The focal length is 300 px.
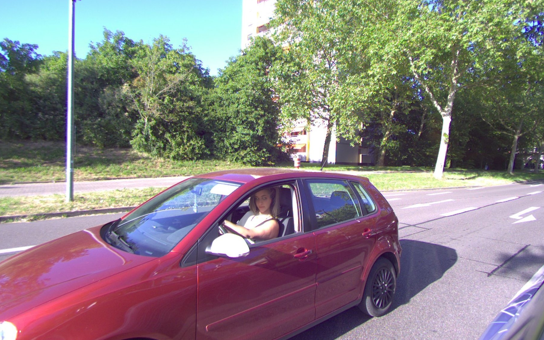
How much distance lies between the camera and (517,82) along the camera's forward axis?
23272 millimetres

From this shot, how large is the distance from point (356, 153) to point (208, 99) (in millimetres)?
32700

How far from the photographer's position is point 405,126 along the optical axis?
40291mm

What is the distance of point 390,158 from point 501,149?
30.9 metres

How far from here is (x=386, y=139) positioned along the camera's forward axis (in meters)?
35.5

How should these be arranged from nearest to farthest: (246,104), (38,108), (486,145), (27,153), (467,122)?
(27,153), (38,108), (246,104), (467,122), (486,145)

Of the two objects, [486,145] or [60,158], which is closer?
[60,158]

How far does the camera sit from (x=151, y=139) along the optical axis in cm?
1925

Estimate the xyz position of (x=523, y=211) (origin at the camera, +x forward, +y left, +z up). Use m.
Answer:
(9.87, -8.31, -1.31)

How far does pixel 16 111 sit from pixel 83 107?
3.27m

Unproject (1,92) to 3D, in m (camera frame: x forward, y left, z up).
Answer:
(16.21, 14.85, 4.10)

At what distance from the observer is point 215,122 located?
72.3 ft

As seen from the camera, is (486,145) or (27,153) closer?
(27,153)

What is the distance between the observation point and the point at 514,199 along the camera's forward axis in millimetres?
13284

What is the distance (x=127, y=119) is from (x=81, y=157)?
368 cm

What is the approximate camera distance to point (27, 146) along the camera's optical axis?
1668 cm

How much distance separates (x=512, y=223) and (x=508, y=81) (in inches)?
819

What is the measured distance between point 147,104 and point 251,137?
285 inches

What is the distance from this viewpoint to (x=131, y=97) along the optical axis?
66.2ft

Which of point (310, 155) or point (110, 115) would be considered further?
point (310, 155)

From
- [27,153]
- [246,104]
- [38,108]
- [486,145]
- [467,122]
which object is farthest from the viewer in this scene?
[486,145]

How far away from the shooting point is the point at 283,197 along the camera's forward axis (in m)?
4.08

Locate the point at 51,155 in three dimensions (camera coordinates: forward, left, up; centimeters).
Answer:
(1624, 1203, 74)
